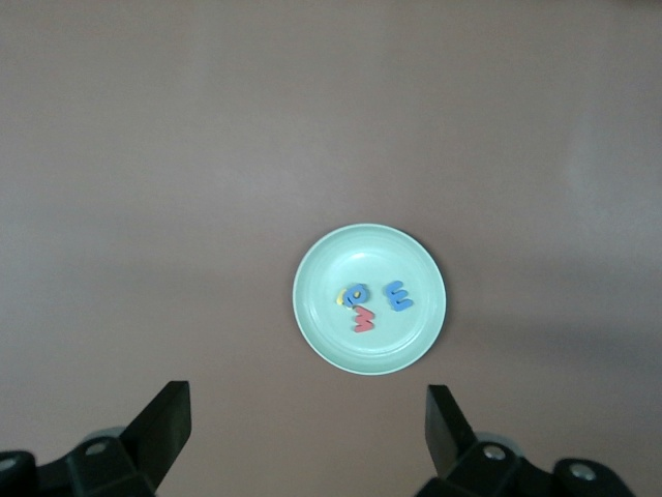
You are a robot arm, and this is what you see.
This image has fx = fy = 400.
I need the actual distance from pixel (566, 446) to pixel (490, 187), not the on-screen one. Answer in a sentence.
I'd say 347 mm.
I need the actual distance from pixel (2, 278) to pixel (309, 476), not the on-screen one. Answer in a sentence.
I'd say 595 mm.
I need the actual distance from pixel (476, 420) to pixel (89, 358), not the on-screen one. Answer in a sentence.
I'd say 597 mm.
Tell me if pixel (566, 446) is beyond 1000 mm from the camera.
no
At what distance from the camera does pixel (476, 420) appear? Answer in a sentence.
Its depth is about 532 mm.
Check whether the distance from the camera to pixel (89, 358) exceeds 260 mm.
yes
Tell me how far into the scene pixel (2, 278) sits, measured from the camera. Tell me briefly.
Roughly 661 mm.
What's the camera's distance to pixel (112, 255)? Tell me briefly.
Estimated at 618 mm.
